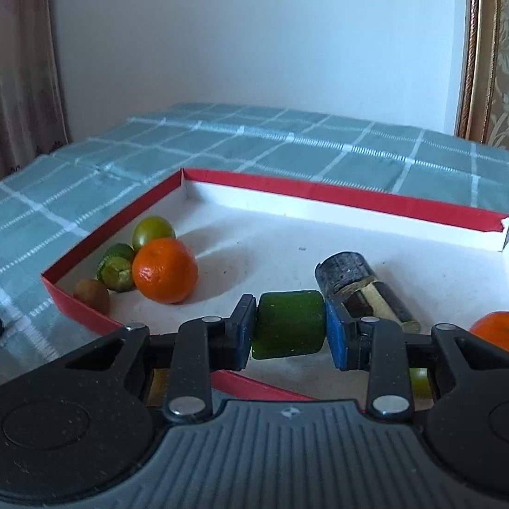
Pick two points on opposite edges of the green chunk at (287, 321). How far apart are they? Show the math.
Physical size ≈ 2.7 cm
Opposite edges: (286, 291), (289, 356)
Size in pixels = sqrt((289 - 286)^2 + (356 - 291)^2) = 65 px
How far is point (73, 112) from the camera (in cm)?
100.2
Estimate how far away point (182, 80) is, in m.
0.892
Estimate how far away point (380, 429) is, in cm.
5.0
